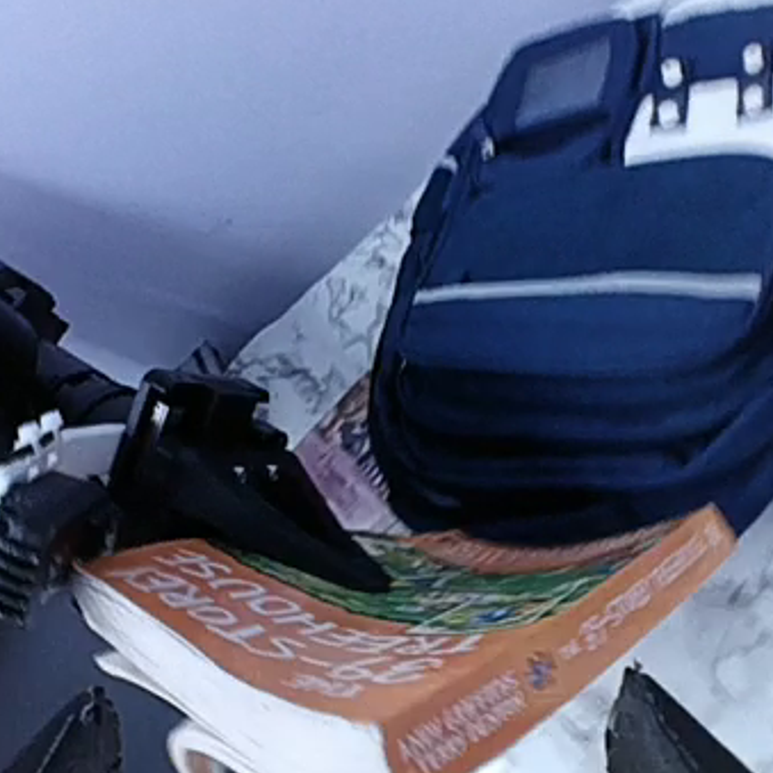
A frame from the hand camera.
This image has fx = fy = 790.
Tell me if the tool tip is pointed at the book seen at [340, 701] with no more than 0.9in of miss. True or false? False
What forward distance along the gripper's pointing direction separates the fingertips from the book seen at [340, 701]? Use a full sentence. Along the gripper's pointing direction, the book seen at [340, 701] lies ahead of the fingertips by 1.4in.
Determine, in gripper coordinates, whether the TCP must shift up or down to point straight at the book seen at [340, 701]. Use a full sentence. In gripper coordinates, pointing straight at the book seen at [340, 701] requires the gripper to move down.
